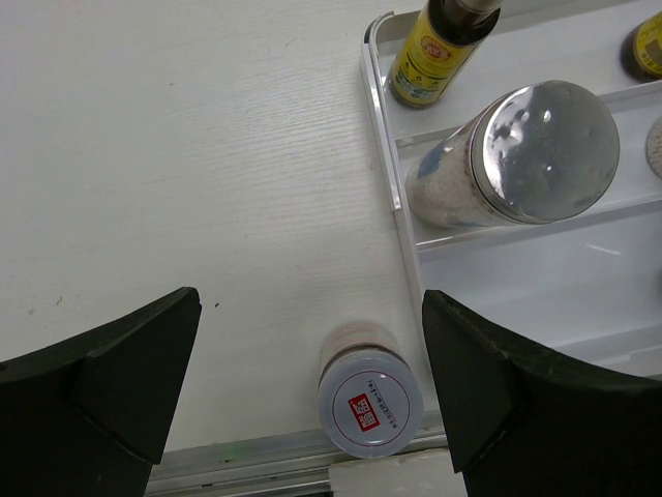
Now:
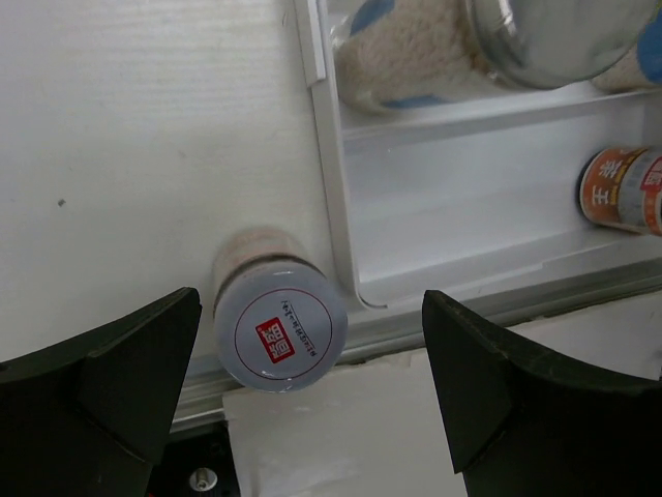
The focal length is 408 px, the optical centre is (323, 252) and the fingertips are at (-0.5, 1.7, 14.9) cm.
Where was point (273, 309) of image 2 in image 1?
[362, 387]
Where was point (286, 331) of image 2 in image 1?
[371, 405]
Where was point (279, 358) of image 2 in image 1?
[367, 428]
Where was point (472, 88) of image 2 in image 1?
[497, 221]
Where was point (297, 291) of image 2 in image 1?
[380, 373]
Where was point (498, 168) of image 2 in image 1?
[572, 264]
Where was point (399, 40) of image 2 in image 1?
[443, 190]
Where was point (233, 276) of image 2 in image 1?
[332, 361]
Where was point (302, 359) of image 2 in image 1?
[386, 430]
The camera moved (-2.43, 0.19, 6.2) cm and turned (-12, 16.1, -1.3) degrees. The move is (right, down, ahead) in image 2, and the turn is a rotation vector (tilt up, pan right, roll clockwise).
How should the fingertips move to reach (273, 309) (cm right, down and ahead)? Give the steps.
Match in image 1: (362, 387)
Lens distortion: small
Corrected for the turn = (362, 387) rotated by (12, -16.1, 1.3) degrees = (245, 297)
Disparity in x = 245 - 273 = -28 px
Pixels from centre = 245 - 323 = -78 px
Depth = (focal length * move right - pixels from centre * move ahead) / disparity = (408 * (-2.43) - (-78) * 6.2) / (-28) = (-991.44 - (-483.6)) / (-28) = -507.84 / (-28) = 18.1 cm
Right of the camera = (x - centre x) * depth / focal length = (273 - 323) * 18.1 / 408 = -2.2 cm
Down from the camera = (y - centre y) * depth / focal length = (309 - 252) * 18.1 / 408 = 2.5 cm
From the fingertips = (right, down, depth) - fingertips = (-2.2, 2.5, 18.1) - (-0.5, 1.7, 14.9) = (-1.7, 0.8, 3.2) cm
Between the fingers? no
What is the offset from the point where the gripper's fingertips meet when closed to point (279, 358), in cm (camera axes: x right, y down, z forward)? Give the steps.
Match in image 1: (367, 428)
Lens distortion: small
Corrected for the turn = (367, 428) rotated by (12, -16.1, 1.3) degrees = (249, 334)
Disparity in x = 249 - 279 = -30 px
Pixels from centre = 249 - 323 = -74 px
Depth = (focal length * move right - pixels from centre * move ahead) / disparity = (408 * (-2.43) - (-74) * 6.2) / (-30) = (-991.44 - (-458.8)) / (-30) = -532.64 / (-30) = 17.8 cm
Right of the camera = (x - centre x) * depth / focal length = (279 - 323) * 17.8 / 408 = -1.9 cm
Down from the camera = (y - centre y) * depth / focal length = (358 - 252) * 17.8 / 408 = 4.6 cm
From the fingertips = (right, down, depth) - fingertips = (-1.9, 4.6, 17.8) - (-0.5, 1.7, 14.9) = (-1.4, 2.9, 2.9) cm
Between the fingers? no
